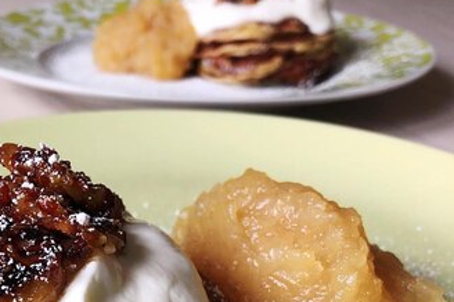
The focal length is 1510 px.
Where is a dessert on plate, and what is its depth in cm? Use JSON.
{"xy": [226, 28], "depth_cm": 82.1}
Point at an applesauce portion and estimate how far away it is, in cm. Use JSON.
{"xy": [147, 40], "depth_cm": 82.3}
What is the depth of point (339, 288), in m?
0.573
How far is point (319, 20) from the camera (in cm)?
82.7
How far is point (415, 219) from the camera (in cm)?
66.3
